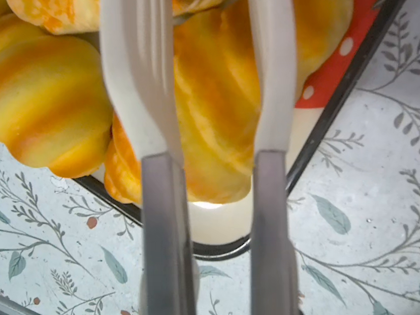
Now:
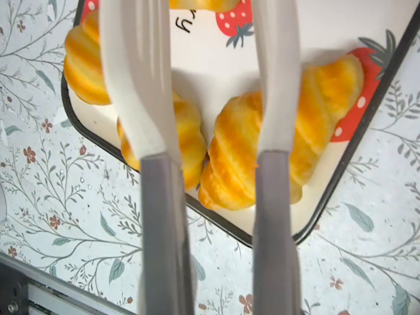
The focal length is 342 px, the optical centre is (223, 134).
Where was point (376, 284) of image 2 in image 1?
[347, 300]
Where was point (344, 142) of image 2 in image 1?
[316, 109]
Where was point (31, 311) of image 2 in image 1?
out of view
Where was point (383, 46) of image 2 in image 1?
out of view
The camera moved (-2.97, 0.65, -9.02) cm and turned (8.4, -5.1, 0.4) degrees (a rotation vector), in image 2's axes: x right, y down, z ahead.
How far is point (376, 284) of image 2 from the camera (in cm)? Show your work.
Same point in image 1: (347, 300)
Lens distortion: small, but non-square pixels can throw off triangulation
Depth ≈ 26.1 cm
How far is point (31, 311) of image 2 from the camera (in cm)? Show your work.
Same point in image 1: out of view, so can't triangulate
Depth ≈ 43.7 cm
